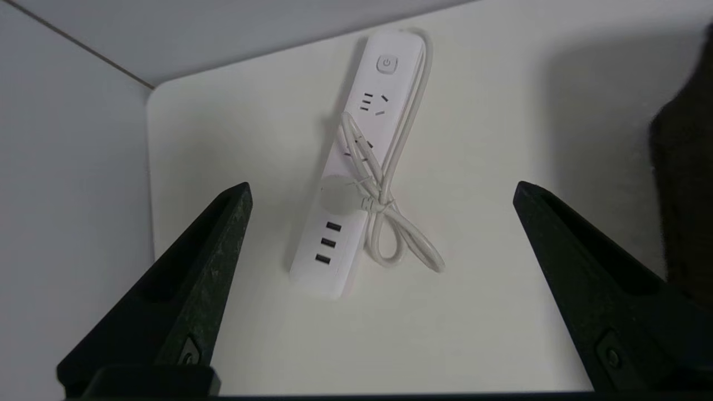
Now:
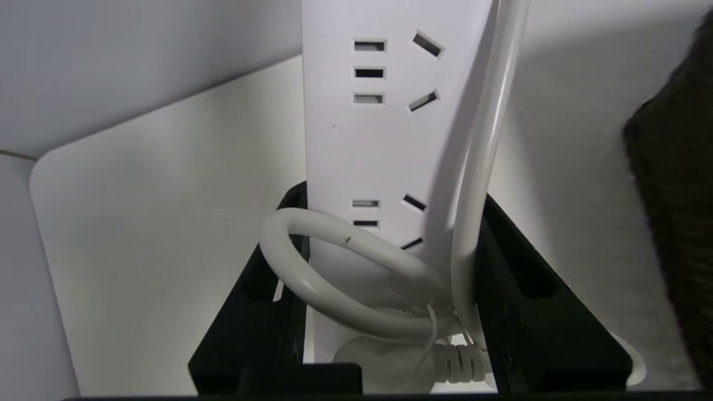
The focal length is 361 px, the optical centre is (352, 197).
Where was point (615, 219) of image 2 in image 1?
[628, 204]
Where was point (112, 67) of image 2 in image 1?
[226, 17]
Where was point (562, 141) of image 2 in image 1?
[590, 129]
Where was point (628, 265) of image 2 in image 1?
[632, 246]
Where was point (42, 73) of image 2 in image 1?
[178, 15]
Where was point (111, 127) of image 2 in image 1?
[212, 69]
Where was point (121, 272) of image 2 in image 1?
[201, 181]
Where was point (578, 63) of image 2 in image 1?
[619, 62]
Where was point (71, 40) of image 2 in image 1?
out of view
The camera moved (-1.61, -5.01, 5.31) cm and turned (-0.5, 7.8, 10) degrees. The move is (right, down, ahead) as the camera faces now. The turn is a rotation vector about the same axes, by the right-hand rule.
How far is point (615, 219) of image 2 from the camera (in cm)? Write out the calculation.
Same point in image 1: (628, 204)
Lens distortion: small
With the camera's turn undone = (628, 204) rotated by (0.5, -7.8, -10) degrees = (554, 161)
Disparity in x = 554 - 615 = -61 px
Pixels from centre = 554 - 352 = 202 px
Depth = (focal length * move right - pixels from centre * move ahead) / disparity = (361 * (-1.61) - 202 * 5.31) / (-61) = (-581.21 - 1072.62) / (-61) = -1653.83 / (-61) = 27.1 cm
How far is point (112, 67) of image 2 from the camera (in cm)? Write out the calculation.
Same point in image 1: (226, 17)
Lens distortion: small
With the camera's turn undone = (226, 17) rotated by (0.5, -7.8, -10) degrees = (135, 32)
Disparity in y = 32 - 67 = -35 px
Pixels from centre = 32 - 197 = -165 px
Depth = (focal length * move down - pixels from centre * move ahead) / disparity = (361 * (-5.01) - (-165) * 5.31) / (-35) = (-1808.61 - (-876.15)) / (-35) = -932.46 / (-35) = 26.6 cm
